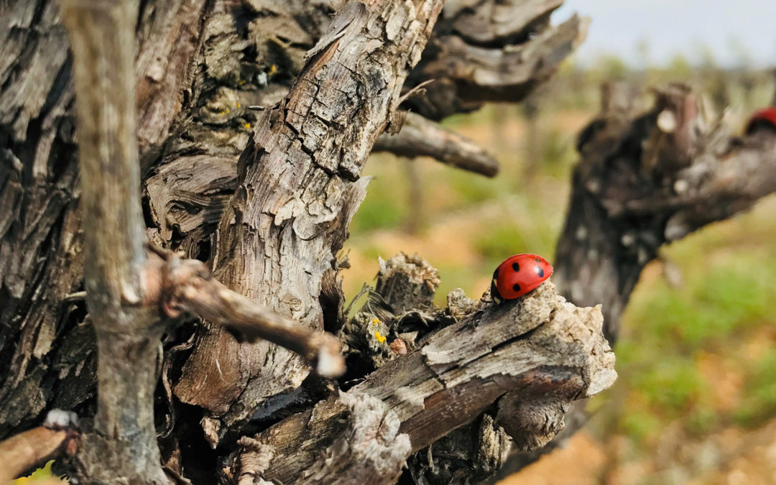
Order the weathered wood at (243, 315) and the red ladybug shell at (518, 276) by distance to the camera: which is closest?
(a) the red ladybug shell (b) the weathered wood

(b)

